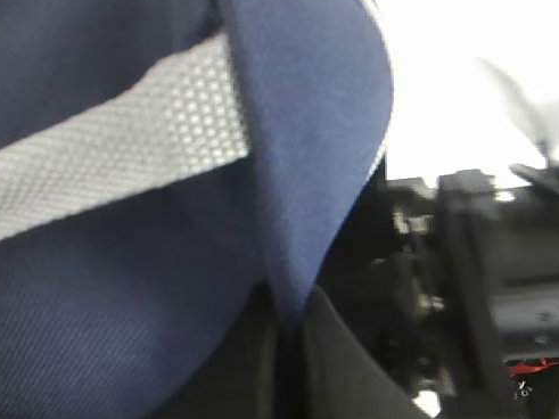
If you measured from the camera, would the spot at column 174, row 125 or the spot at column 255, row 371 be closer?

the spot at column 255, row 371

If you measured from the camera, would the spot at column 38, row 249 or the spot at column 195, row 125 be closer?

the spot at column 195, row 125

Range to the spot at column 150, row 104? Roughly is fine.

0.10 m

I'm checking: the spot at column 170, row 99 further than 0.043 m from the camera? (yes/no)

yes

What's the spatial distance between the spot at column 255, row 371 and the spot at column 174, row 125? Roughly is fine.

0.05 m

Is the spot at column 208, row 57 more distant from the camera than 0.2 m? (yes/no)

no

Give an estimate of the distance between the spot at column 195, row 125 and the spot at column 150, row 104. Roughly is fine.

0.01 m

